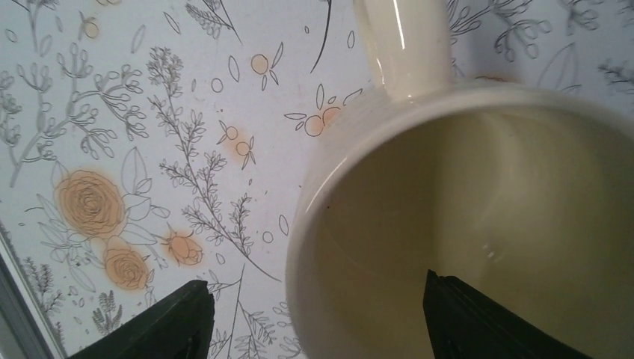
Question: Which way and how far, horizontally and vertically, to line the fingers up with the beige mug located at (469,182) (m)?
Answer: right: 0.067 and up: 0.008

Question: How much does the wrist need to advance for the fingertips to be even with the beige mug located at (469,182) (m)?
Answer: 0.064

